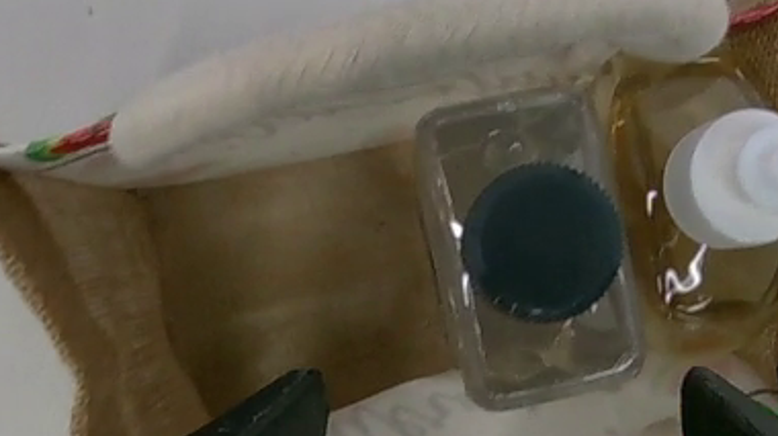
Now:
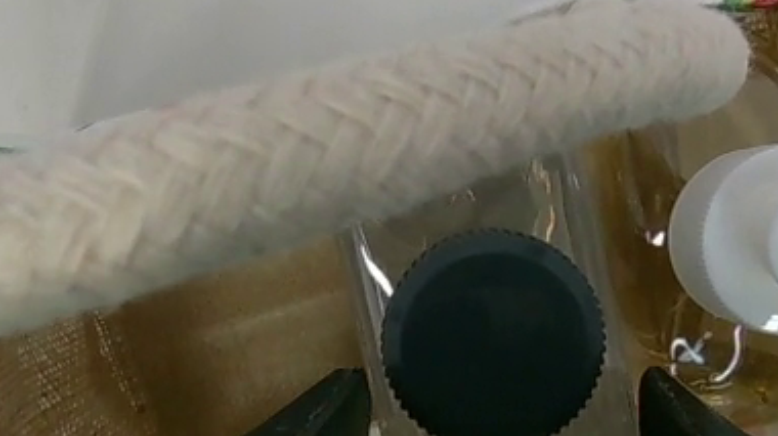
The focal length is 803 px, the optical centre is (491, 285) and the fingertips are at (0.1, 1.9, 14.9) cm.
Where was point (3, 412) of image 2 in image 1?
[119, 335]
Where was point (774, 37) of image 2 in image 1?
[736, 55]
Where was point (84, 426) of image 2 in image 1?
[160, 372]
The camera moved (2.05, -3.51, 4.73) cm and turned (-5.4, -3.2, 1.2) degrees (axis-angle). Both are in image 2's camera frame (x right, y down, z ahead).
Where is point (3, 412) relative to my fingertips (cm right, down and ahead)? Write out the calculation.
Match in image 1: (119, 335)
Lens distortion: small
Without the rotation = (119, 335) rotated by (5.4, 3.2, -1.2) degrees = (173, 266)
Disparity in x = 173 - 3 = 170 px
Pixels from centre = 173 - 491 = -318 px
Depth = (focal length * move right - pixels from centre * move ahead) / disparity = (803 * 2.05 - (-318) * 4.73) / 170 = (1646.15 - (-1504.14)) / 170 = 3150.29 / 170 = 18.5 cm
Right of the camera ≈ -11.4 cm
Down from the camera ≈ 3.0 cm
Offset = (right, down, depth) - fingertips = (-11.4, 3.0, 18.5) - (0.1, 1.9, 14.9) = (-11.5, 1.1, 3.6) cm
If I closed now, would that point be between the fingertips? no
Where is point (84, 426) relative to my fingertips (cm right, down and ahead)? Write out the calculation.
Match in image 1: (160, 372)
Lens distortion: small
Without the rotation = (160, 372) rotated by (5.4, 3.2, -1.2) degrees = (214, 301)
Disparity in x = 214 - 84 = 130 px
Pixels from centre = 214 - 491 = -277 px
Depth = (focal length * move right - pixels from centre * move ahead) / disparity = (803 * 2.05 - (-277) * 4.73) / 130 = (1646.15 - (-1310.21)) / 130 = 2956.36 / 130 = 22.7 cm
Right of the camera = (x - centre x) * depth / focal length = (84 - 491) * 22.7 / 803 = -11.5 cm
Down from the camera = (y - centre y) * depth / focal length = (426 - 285) * 22.7 / 803 = 4.0 cm
Offset = (right, down, depth) - fingertips = (-11.5, 4.0, 22.7) - (0.1, 1.9, 14.9) = (-11.6, 2.1, 7.8) cm
If I closed now, would that point be between the fingertips? no
